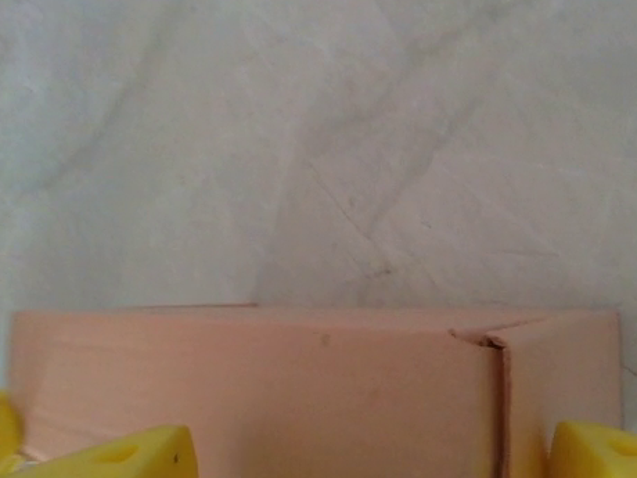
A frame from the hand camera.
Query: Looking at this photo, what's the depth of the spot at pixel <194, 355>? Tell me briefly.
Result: The camera sees the spot at pixel <194, 355> at a depth of 11.5 centimeters.
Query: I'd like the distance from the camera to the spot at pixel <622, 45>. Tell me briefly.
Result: Along the camera's viewing axis, the spot at pixel <622, 45> is 15.6 centimeters out.
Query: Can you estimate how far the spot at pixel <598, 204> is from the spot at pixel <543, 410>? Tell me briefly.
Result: Between the spot at pixel <543, 410> and the spot at pixel <598, 204>, the distance is 9.0 centimeters.
